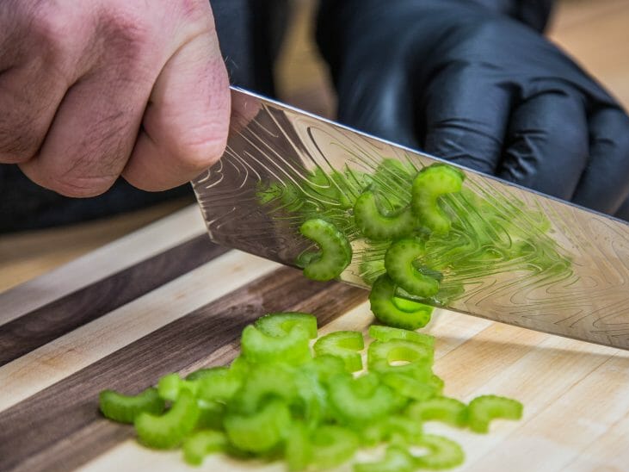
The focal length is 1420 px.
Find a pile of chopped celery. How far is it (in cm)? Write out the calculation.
Location: (310, 402)
Edges: (100, 402), (520, 406)
Size in pixels = √((520 - 100)² + (406 - 402)²) = 420 px
Real size ≈ 15.0 cm
Depth = focal length · real size / size in pixels = 1420 · 15.0 / 420 = 50.7 cm
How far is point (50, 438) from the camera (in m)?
0.514
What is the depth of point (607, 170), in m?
0.635
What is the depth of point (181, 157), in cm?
53.8
